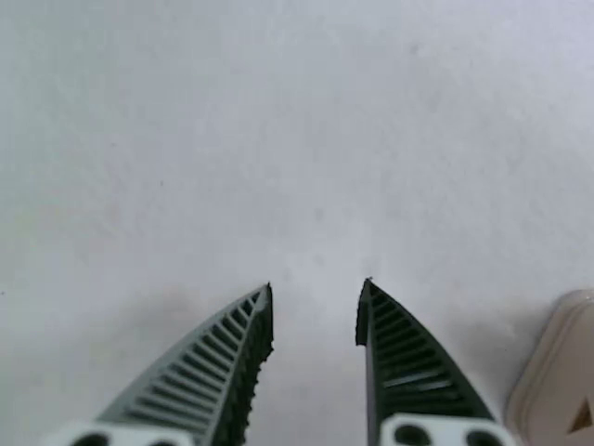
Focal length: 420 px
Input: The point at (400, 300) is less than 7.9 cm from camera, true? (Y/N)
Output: N
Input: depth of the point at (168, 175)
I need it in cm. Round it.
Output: about 15 cm
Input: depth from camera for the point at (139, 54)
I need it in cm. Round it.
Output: about 15 cm
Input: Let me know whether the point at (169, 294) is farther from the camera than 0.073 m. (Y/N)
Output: Y
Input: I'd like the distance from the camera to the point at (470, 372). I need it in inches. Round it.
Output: about 6 in
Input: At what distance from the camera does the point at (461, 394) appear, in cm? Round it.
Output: about 8 cm
